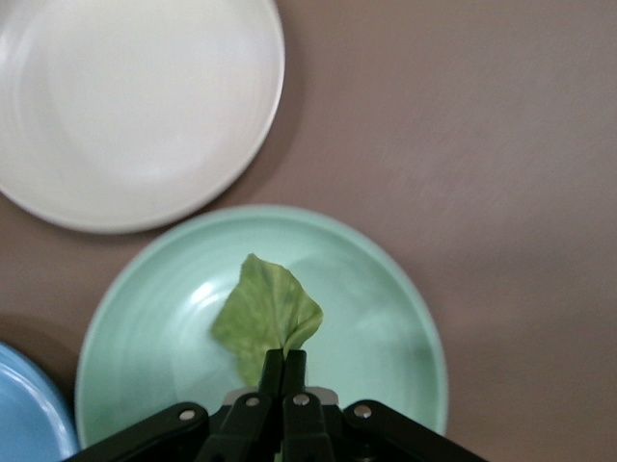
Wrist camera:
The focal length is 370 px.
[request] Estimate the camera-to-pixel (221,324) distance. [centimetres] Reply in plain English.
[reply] The camera is 19.5cm from pixel (221,324).
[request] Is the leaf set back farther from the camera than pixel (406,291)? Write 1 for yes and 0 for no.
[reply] 0
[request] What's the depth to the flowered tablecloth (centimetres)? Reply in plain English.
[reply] I can't see the flowered tablecloth here.
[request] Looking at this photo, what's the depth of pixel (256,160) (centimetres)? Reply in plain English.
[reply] I'd estimate 24.2cm.
